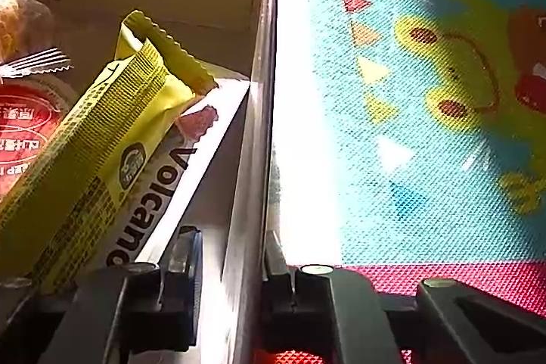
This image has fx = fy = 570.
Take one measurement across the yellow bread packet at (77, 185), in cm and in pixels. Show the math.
Real size ~ 2.6 cm
Opposite edges: (37, 157), (116, 212)
Size in the image = sqrt((116 - 37)**2 + (212 - 157)**2) = 96 px
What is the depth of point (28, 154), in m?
0.177
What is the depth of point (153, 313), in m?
0.089
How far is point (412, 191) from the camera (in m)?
0.212
